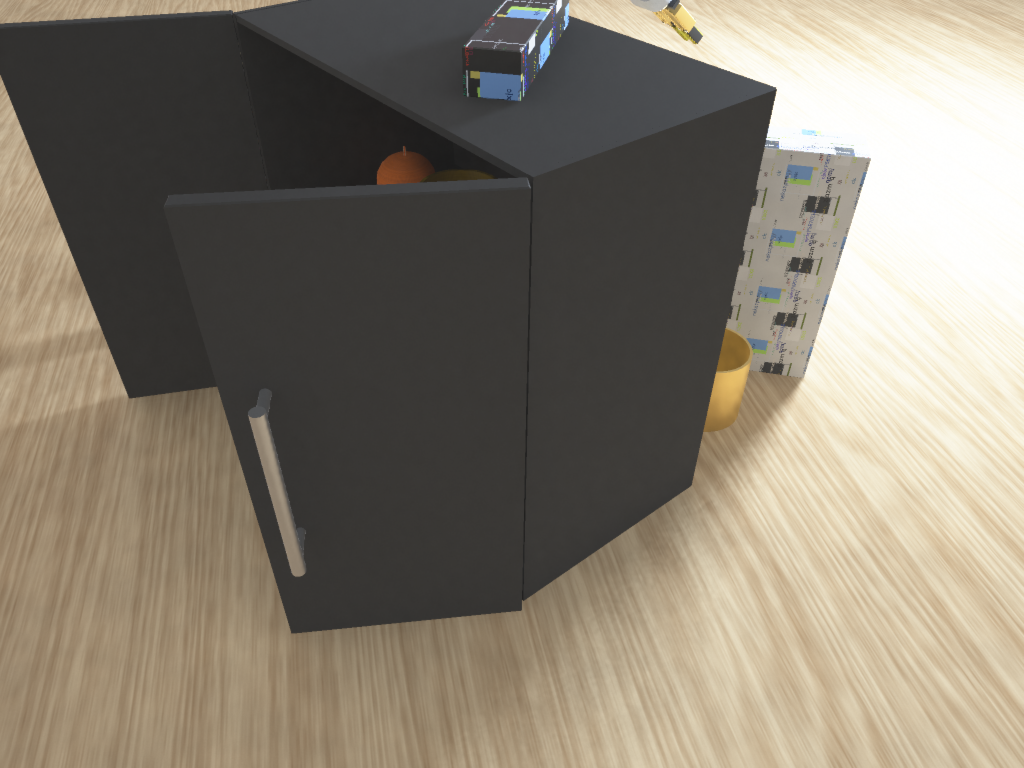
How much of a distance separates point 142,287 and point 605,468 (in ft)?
1.733

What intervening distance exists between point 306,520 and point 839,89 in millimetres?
1582

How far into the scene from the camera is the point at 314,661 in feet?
2.255

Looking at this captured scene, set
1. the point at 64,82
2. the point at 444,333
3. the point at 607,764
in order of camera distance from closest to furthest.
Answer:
the point at 444,333 < the point at 607,764 < the point at 64,82

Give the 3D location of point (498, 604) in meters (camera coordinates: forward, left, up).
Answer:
(0.713, 0.012, -0.195)

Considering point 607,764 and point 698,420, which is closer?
point 607,764

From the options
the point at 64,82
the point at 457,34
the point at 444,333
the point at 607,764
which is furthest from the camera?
the point at 64,82

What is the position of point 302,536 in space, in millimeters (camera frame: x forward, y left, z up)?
(613, 159, -116)

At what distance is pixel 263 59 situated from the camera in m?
0.748

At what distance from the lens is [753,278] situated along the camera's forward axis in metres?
0.911

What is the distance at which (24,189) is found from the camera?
135.2cm

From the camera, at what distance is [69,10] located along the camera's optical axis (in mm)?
2140

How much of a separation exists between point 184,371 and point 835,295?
85.5 cm

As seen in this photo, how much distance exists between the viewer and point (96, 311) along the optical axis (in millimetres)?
863

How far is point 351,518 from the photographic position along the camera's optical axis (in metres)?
0.619

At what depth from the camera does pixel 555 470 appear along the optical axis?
0.653 metres

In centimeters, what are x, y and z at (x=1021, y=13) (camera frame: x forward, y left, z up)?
(216.2, -136.4, 99.2)

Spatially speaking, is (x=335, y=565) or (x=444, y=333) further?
(x=335, y=565)

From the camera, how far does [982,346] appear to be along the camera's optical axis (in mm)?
1032

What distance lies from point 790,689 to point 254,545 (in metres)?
0.503

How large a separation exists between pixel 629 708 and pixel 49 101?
0.730 metres

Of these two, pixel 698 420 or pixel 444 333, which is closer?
pixel 444 333

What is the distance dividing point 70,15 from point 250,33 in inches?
69.89
